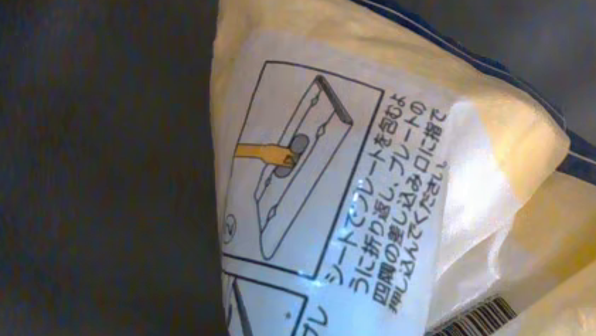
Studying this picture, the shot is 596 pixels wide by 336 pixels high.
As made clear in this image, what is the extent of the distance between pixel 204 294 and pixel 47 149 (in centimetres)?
5.2

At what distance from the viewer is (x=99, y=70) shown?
0.124m

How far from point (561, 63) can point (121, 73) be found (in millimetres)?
124

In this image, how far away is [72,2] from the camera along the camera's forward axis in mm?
127

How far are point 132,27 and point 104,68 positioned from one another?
13 mm

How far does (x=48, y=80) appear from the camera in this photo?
0.123m

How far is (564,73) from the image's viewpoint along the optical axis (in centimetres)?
13.1

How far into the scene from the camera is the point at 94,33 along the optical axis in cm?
12.6

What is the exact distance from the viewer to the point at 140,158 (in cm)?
12.1

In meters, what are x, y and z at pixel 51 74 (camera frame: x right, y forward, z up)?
(-0.061, 0.124, 0.023)

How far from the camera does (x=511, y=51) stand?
0.432 feet

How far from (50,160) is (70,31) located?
0.033 metres

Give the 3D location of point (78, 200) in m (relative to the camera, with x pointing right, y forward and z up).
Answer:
(-0.053, 0.119, -0.008)

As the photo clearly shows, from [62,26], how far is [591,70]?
14.8 centimetres

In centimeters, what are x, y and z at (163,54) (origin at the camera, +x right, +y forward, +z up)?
(-3.4, 12.6, 2.9)

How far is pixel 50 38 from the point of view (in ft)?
0.410

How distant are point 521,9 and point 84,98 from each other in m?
0.124

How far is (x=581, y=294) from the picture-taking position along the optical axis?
0.102 meters
